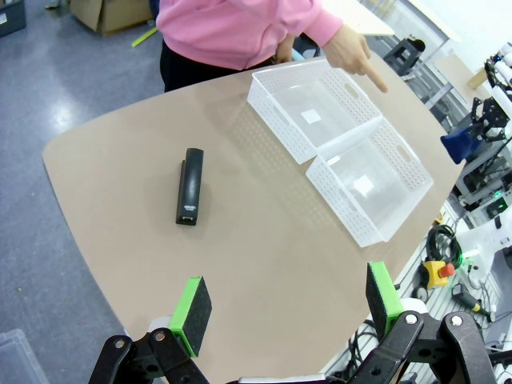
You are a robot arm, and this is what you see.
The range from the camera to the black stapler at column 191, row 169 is 17.4 inches.
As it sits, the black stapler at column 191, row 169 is 2.4 inches tall.
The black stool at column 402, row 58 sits 113.9 inches from the camera.
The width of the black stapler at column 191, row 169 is 1.3 inches.
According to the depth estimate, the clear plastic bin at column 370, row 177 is 26.0 inches from the camera.
